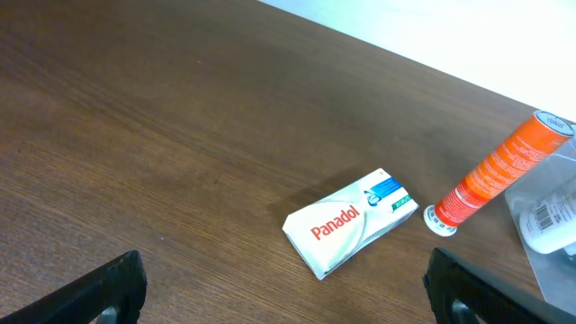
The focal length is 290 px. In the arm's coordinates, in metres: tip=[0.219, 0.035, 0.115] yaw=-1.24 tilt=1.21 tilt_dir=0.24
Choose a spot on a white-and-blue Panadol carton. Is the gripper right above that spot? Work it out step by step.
White-and-blue Panadol carton: pixel (333, 228)
Where the gripper would land: below the image
Error right in the image ≈ 0.062 m
Error up in the image ≈ 0.079 m
Image right, in the arm's axes = (cos(yaw), sin(yaw)) = (cos(-1.24), sin(-1.24)) = (0.325, -0.946)
Image up, in the arm's axes = (-sin(yaw), cos(yaw)) = (0.946, 0.325)
Move = error right × image right + error up × image up = 0.062 × (0.325, -0.946) + 0.079 × (0.946, 0.325) = (0.095, -0.033) m
New position = tip + move = (0.219, 0.035) + (0.095, -0.033) = (0.314, 0.002) m
Distance to move = √(0.095² + (-0.033)²) = 0.101 m
Lined up (within 0.02 m)? 0.101 ≥ 0.02, so no
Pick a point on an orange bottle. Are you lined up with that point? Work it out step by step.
Orange bottle: pixel (541, 135)
Where the gripper would land: below the image
Error right in the image ≈ 0.179 m
Error up in the image ≈ 0.110 m
Image right, in the arm's axes = (cos(yaw), sin(yaw)) = (cos(-1.24), sin(-1.24)) = (0.325, -0.946)
Image up, in the arm's axes = (-sin(yaw), cos(yaw)) = (0.946, 0.325)
Move = error right × image right + error up × image up = 0.179 × (0.325, -0.946) + 0.110 × (0.946, 0.325) = (0.162, -0.134) m
New position = tip + move = (0.219, 0.035) + (0.162, -0.134) = (0.381, -0.099) m
Distance to move = √(0.162² + (-0.134)²) = 0.210 m
Lined up (within 0.02 m)? 0.210 ≥ 0.02, so no
